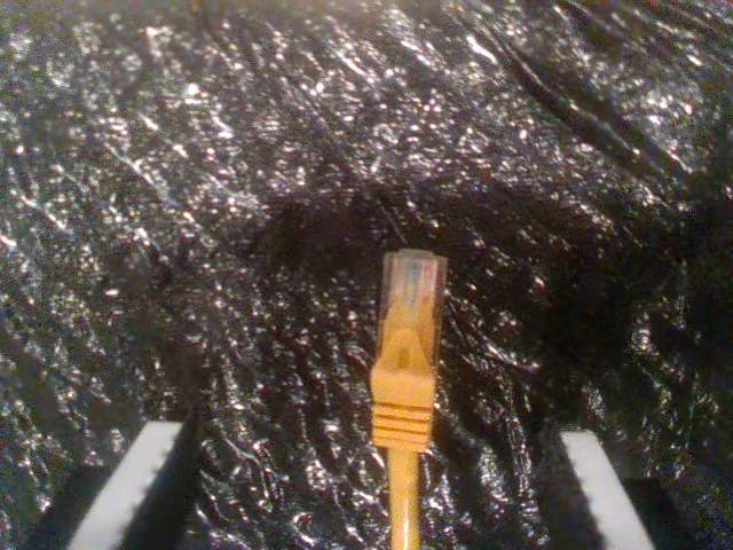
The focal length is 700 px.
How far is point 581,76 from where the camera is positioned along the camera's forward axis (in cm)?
13.0

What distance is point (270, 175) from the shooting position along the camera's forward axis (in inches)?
5.27

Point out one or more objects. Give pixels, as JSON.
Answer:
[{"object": "cable", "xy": [407, 379]}]

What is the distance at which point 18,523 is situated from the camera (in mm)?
154

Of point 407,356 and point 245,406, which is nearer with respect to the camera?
point 407,356

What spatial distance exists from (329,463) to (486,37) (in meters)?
0.09

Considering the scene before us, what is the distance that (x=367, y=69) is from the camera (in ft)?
0.42

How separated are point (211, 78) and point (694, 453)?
127 mm

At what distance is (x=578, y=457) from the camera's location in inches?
4.08

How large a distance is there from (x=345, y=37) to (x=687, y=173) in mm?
70

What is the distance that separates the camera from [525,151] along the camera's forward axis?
133mm

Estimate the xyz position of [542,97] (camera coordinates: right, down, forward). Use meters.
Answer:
(0.031, -0.033, 0.131)

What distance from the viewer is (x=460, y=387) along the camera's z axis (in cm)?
14.6

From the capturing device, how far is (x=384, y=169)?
13.4 cm

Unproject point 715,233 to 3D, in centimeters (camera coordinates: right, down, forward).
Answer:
(6.7, -0.8, 13.9)
